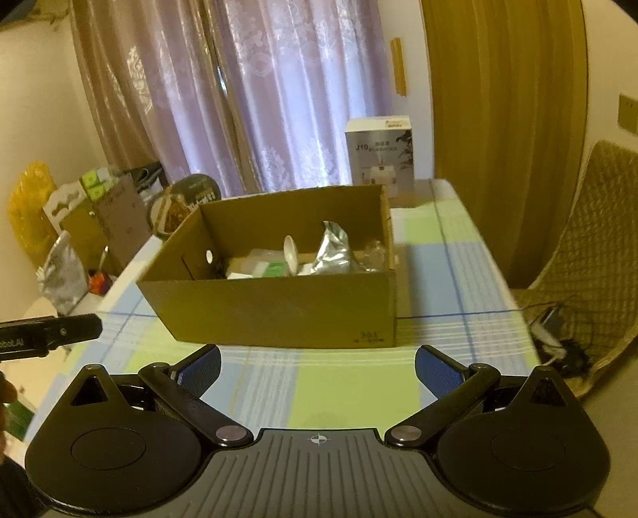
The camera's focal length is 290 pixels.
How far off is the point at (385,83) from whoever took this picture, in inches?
roughly 49.1 in
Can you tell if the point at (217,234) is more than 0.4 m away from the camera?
yes
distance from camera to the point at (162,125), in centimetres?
roughly 144.4 cm
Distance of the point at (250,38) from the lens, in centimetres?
roughly 113.4 cm
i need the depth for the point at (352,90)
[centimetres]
roughly 127.5 cm
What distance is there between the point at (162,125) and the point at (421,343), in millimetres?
roughly 1809 mm
